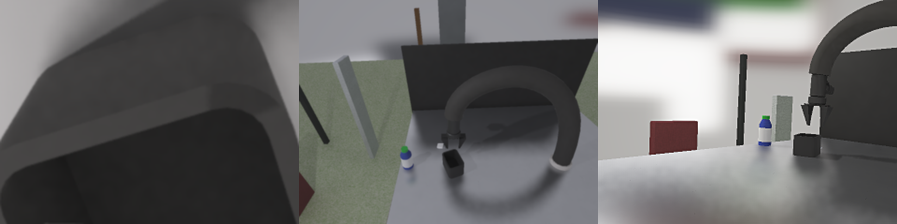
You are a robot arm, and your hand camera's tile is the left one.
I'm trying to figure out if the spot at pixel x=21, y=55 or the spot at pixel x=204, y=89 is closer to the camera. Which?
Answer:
the spot at pixel x=204, y=89
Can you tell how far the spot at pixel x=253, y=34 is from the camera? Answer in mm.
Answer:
approximately 208 mm
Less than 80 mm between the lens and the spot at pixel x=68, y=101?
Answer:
no
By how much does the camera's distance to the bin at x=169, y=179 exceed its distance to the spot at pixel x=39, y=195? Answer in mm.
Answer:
approximately 34 mm
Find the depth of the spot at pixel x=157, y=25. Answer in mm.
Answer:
approximately 214 mm
